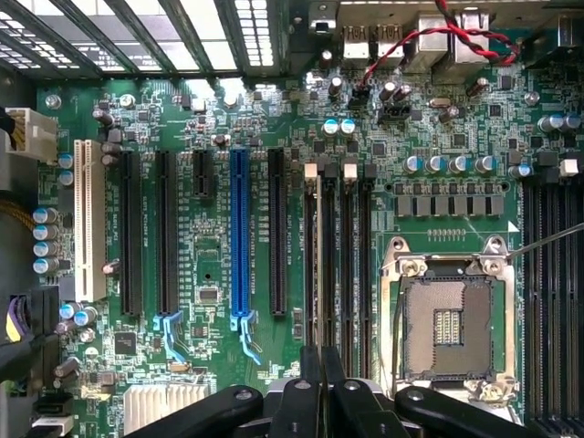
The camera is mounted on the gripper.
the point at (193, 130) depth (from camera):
20.3 centimetres.
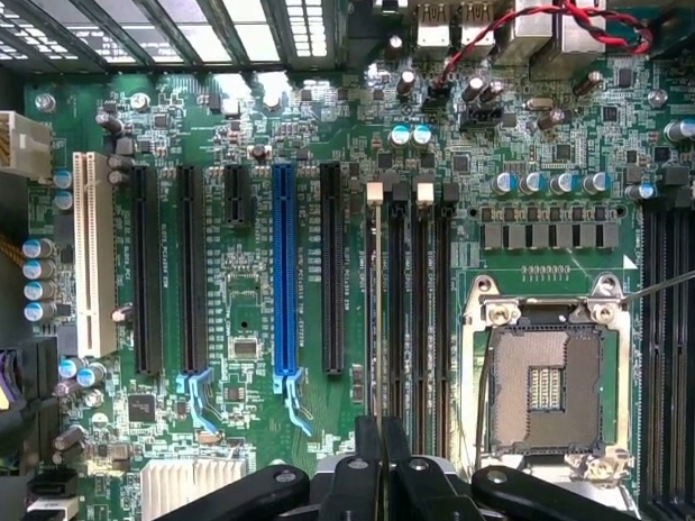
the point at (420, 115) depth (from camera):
19.7 centimetres.
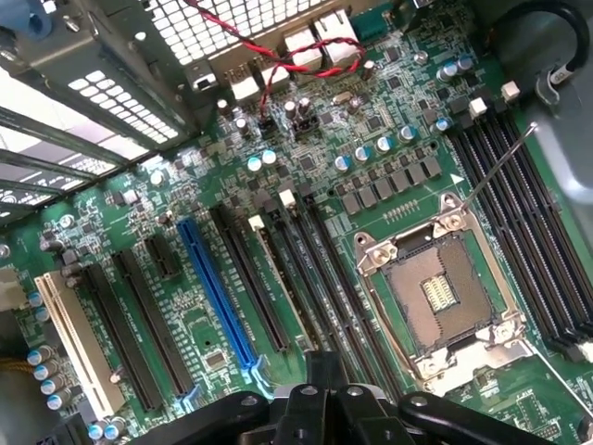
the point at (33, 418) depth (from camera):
20.1 centimetres.
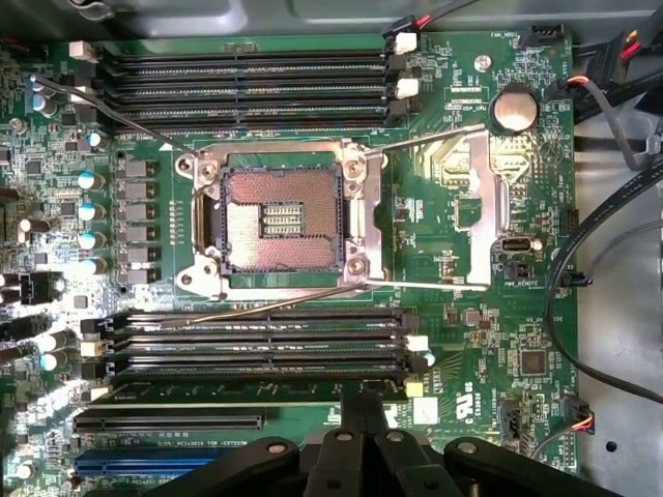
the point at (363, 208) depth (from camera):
19.1 centimetres.
